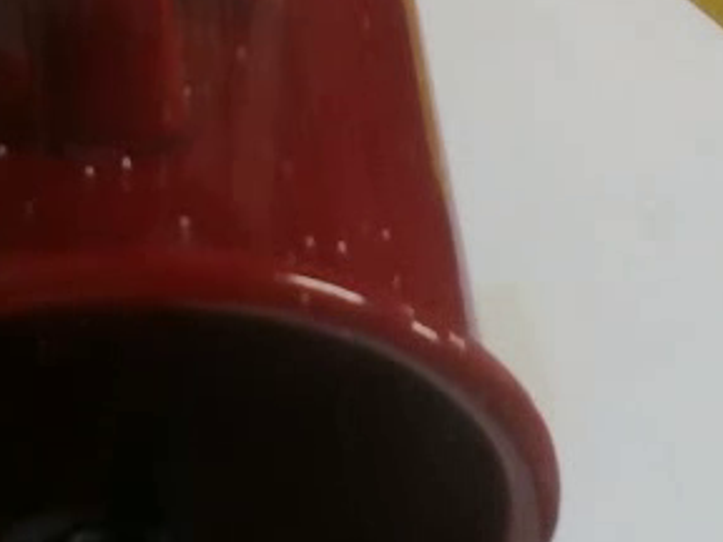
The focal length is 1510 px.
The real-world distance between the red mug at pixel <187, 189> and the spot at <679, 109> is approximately 0.327 metres.
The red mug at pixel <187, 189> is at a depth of 0.146 metres.
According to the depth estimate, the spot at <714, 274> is 0.416 metres from the camera.
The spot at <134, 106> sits 0.147 metres from the camera.
